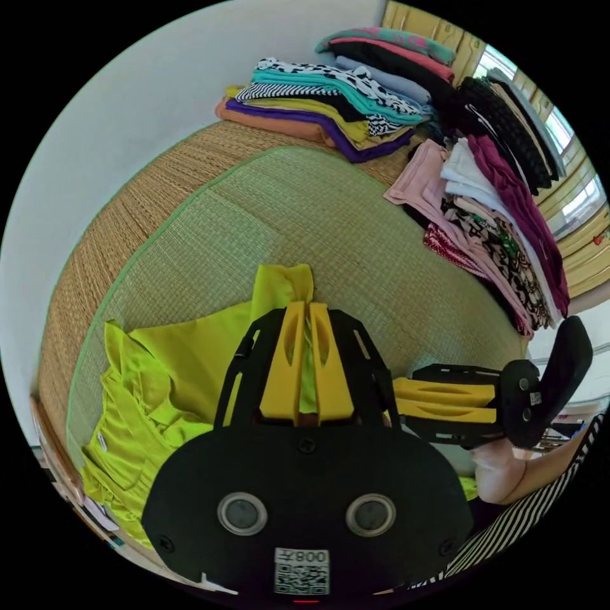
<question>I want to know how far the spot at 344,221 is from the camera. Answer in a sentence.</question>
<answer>The depth is 23.0 cm.</answer>
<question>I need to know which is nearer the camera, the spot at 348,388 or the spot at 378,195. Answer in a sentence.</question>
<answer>The spot at 348,388 is closer to the camera.</answer>
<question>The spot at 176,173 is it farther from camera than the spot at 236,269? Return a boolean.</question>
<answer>true</answer>
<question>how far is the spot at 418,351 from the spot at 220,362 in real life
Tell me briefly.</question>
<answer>Best guess: 23.7 cm.</answer>
